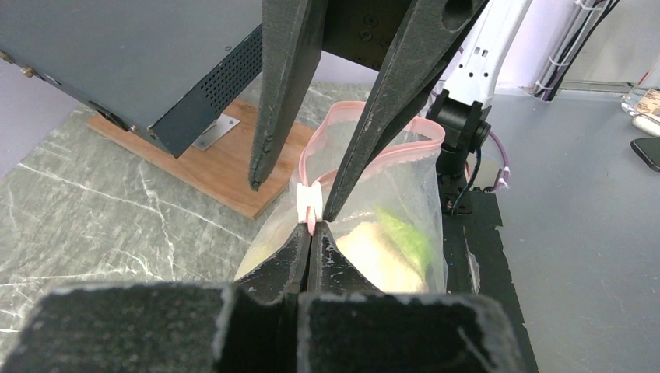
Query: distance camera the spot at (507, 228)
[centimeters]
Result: 50.0 cm
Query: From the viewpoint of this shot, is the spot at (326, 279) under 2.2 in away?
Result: no
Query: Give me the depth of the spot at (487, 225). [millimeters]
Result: 502 mm
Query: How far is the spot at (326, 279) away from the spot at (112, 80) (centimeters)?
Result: 29.2 cm
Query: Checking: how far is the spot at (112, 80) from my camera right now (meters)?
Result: 0.280 m
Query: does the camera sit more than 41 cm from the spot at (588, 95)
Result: yes
